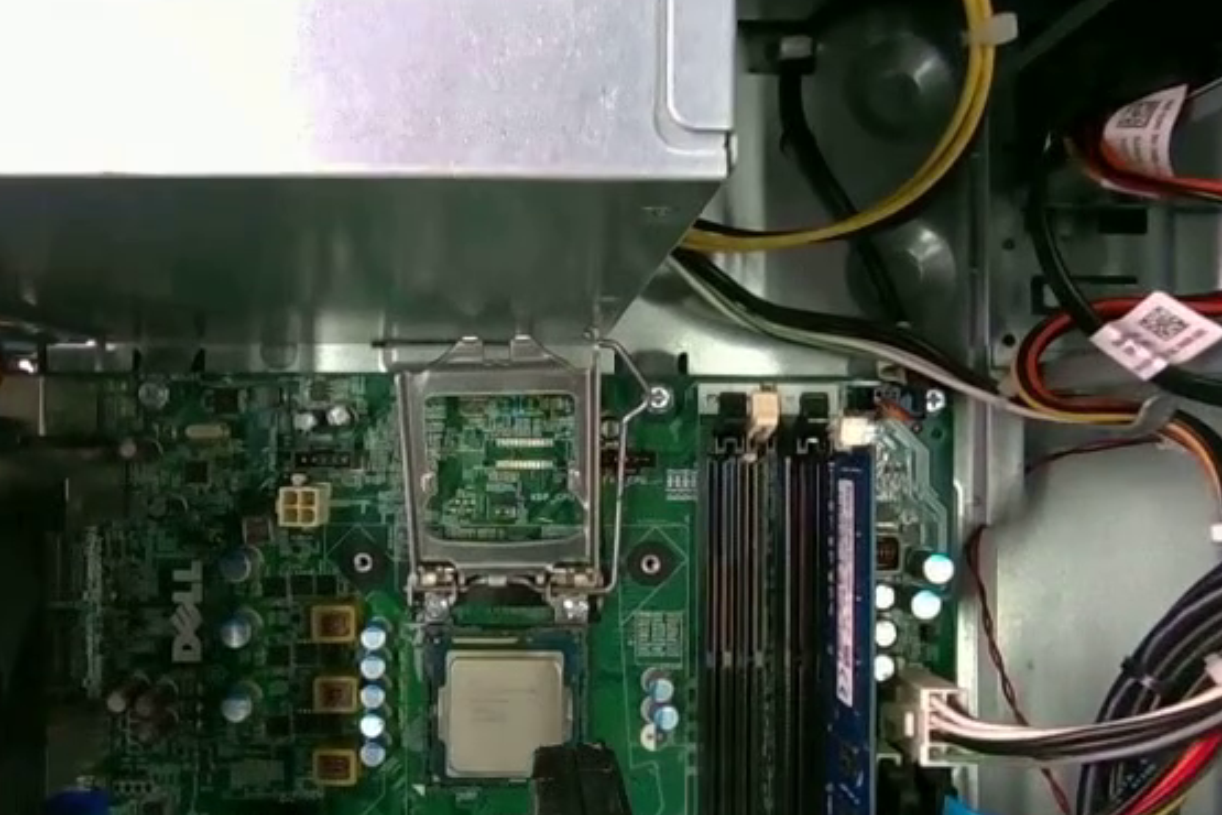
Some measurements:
Input: More than 64 millimetres wide: is that true of the cpu? Answer yes or no.
Output: no
Input: The cpu and the grey power-supply box: which one is nearer to the camera?
Output: the grey power-supply box
Input: I'd like the distance from the camera to the green motherboard.
Output: 228 millimetres
Input: Can you estimate how far the grey power-supply box at (260, 93) is from the green motherboard at (199, 538)?
Output: 164 millimetres
